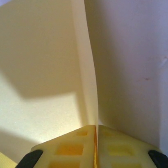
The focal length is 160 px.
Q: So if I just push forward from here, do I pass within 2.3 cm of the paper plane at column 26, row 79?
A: no
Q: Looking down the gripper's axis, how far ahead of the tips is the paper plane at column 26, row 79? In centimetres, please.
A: 2.7 cm along the approach axis.
